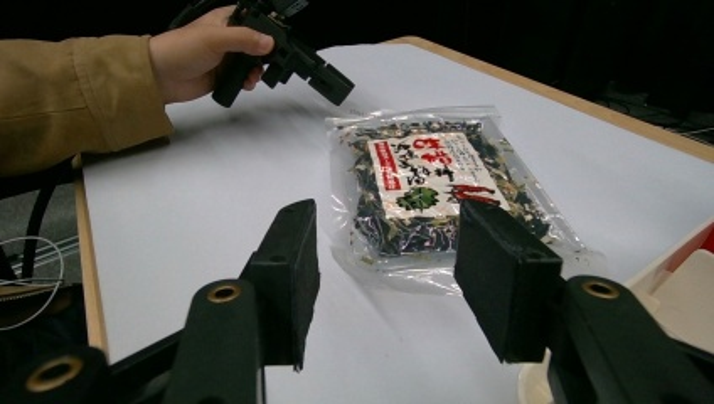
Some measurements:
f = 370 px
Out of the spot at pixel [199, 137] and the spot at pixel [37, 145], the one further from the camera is the spot at pixel [199, 137].
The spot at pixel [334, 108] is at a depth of 45 centimetres.
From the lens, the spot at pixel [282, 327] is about 7 centimetres away.
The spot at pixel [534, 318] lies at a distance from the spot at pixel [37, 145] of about 43 centimetres.
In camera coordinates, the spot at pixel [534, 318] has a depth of 7 centimetres.
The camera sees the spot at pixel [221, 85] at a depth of 39 centimetres.
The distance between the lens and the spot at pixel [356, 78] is 52 centimetres.
